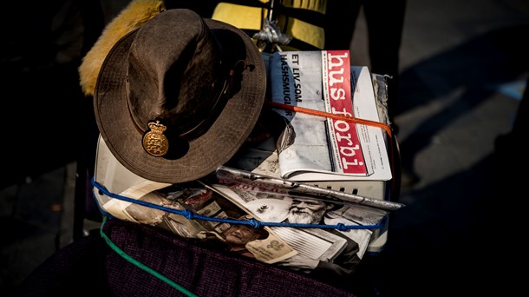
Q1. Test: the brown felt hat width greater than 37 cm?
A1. no

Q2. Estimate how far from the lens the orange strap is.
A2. 141 cm

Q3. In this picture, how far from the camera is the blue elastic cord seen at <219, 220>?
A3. 134 cm

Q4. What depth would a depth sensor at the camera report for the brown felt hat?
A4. 126 cm

